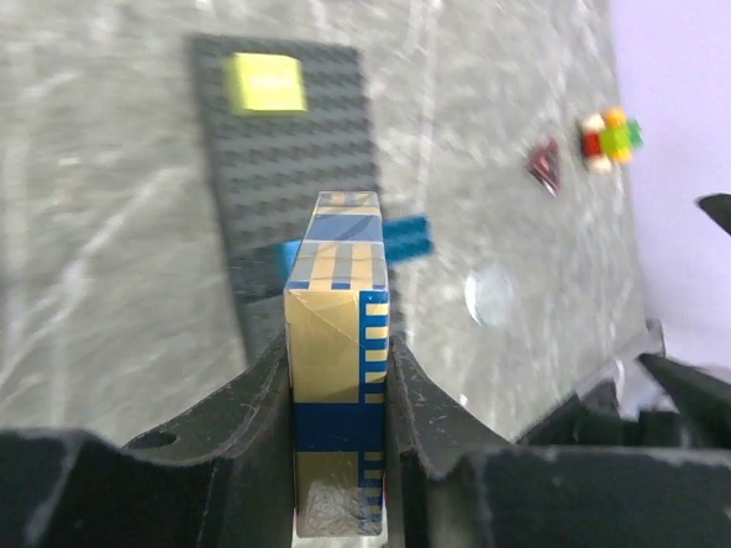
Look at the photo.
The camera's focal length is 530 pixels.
camera depth of the point at [672, 51]: 0.691 m
the blue-white card pack at pixel [337, 295] range from camera: 0.109 m
d(the blue-white card pack at pixel [337, 295], the point at [342, 119]): 0.290 m
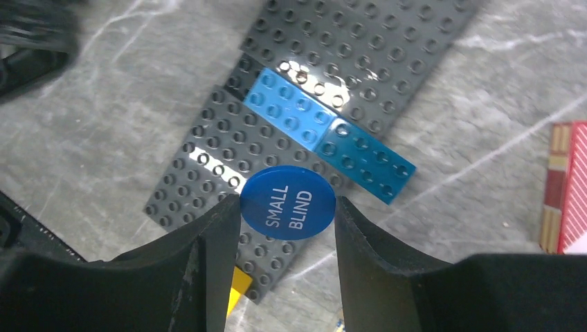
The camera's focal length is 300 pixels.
camera depth of the point at [547, 103]: 0.207 m
the round blue button at pixel [288, 203] range from camera: 0.147 m
d(the round blue button at pixel [288, 203], the point at [136, 31]): 0.234 m
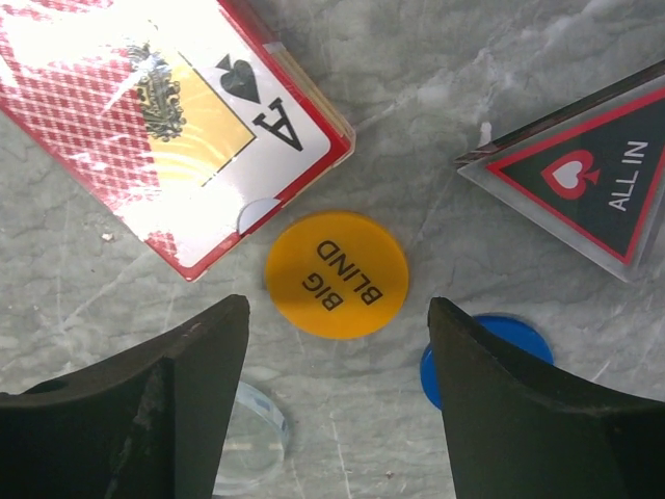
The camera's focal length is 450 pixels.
camera depth of the orange button at pixel [337, 274]: 0.152 m
the point at [224, 478] range from camera: 0.205 m
d(the orange button at pixel [337, 274], the point at [229, 30]): 0.080 m
